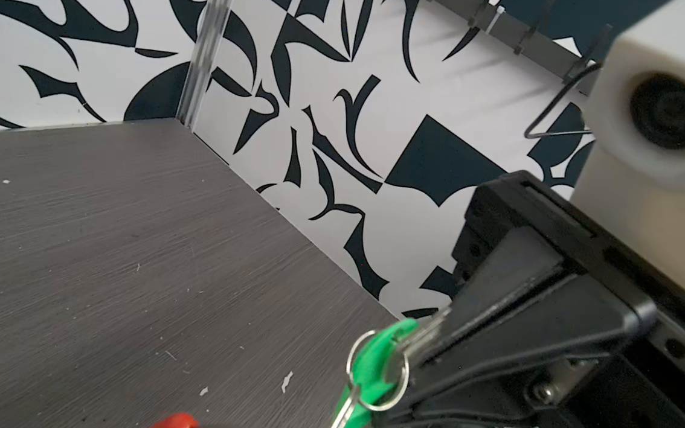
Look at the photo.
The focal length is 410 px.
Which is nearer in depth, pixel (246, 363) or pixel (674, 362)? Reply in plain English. Of pixel (246, 363) and pixel (674, 362), the camera is closer to pixel (674, 362).
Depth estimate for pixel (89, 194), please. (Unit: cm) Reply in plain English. The distance between the lens and pixel (89, 194) is 58.1 cm.
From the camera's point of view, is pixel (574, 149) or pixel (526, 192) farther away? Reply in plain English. Between pixel (526, 192) and pixel (574, 149), the object deeper in the scene is pixel (574, 149).
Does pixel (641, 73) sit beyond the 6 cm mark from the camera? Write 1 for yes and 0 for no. 1
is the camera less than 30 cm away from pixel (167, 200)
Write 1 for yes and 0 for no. 0
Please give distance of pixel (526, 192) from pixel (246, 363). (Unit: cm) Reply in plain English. The vector from pixel (526, 192) to pixel (246, 363) has a length of 42.8 cm.
